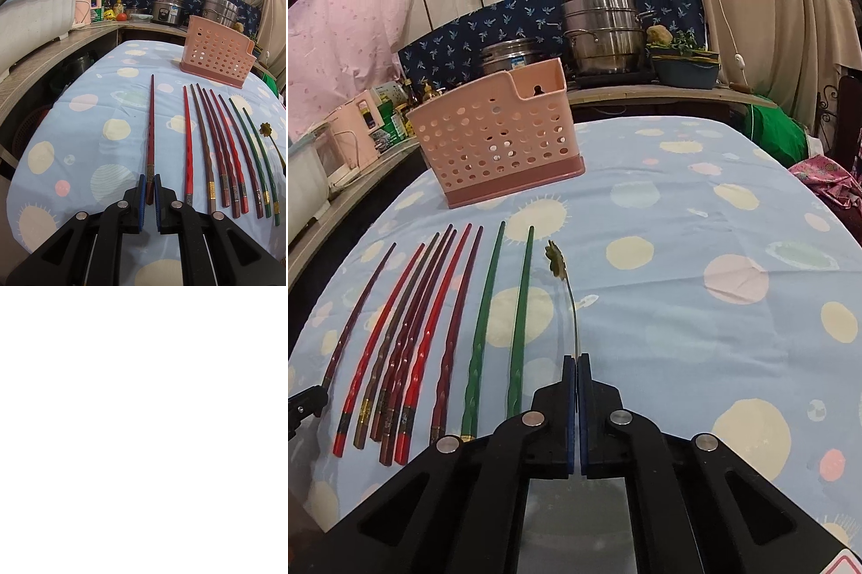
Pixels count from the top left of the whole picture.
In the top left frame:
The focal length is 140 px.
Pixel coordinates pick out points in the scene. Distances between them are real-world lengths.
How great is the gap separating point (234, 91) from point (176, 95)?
0.176 meters

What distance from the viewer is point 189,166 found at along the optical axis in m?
0.144

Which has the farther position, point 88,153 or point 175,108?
point 175,108

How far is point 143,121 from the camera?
181mm

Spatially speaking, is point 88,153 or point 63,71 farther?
point 63,71

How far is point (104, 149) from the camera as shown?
153mm

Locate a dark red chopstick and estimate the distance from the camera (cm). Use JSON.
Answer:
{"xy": [151, 123], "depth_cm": 17.8}

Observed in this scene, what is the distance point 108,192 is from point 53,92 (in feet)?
1.933

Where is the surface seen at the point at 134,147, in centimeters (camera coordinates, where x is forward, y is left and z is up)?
(15.8, 0.9, -0.5)

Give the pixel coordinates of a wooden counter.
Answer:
(28, 72)

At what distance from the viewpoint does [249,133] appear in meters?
0.182

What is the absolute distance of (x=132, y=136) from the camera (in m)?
0.166

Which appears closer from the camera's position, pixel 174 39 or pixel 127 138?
pixel 127 138

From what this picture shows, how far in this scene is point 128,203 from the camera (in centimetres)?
7.5

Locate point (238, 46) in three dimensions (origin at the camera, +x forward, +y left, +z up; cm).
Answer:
(18.7, -21.1, 21.9)

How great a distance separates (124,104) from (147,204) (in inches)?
5.71

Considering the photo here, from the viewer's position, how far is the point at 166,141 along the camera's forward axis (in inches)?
6.52

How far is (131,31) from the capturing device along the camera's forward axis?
60.5 centimetres

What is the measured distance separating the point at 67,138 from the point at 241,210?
0.238 meters
